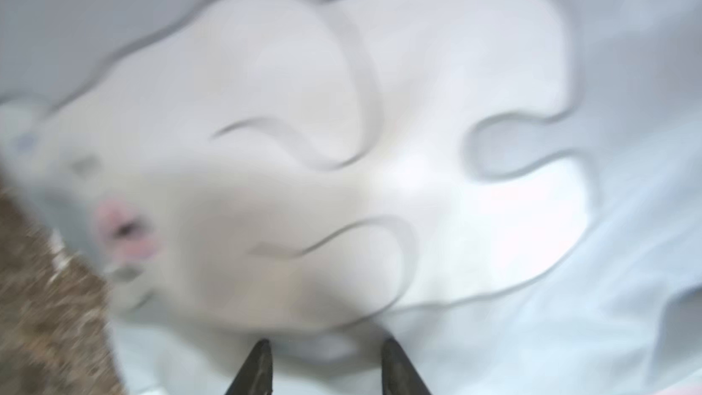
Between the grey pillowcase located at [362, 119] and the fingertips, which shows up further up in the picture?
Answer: The grey pillowcase located at [362, 119].
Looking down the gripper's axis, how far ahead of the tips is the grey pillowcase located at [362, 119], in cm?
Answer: 2.2 cm.
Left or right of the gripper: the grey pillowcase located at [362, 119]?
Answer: Right.
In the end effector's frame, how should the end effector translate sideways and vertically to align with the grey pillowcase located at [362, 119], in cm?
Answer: Right: 1.0 cm; up: 6.9 cm.
